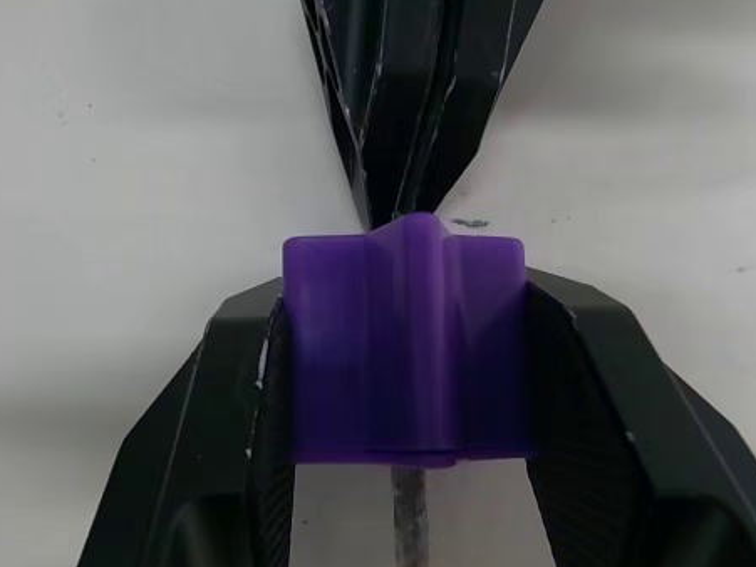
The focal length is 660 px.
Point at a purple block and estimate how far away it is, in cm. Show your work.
Pixel: (408, 346)
Opposite edges: (401, 219), (413, 467)
Size in pixels = √((413 - 401)² + (467 - 219)²) = 248 px
Actual size ≈ 2.9 cm
Distance from the camera = focal length × actual size / size in pixels = 660 × 2.9 / 248 = 7.7 cm
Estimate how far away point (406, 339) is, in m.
0.078
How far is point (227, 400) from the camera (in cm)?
6.6
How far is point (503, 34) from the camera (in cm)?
8.8
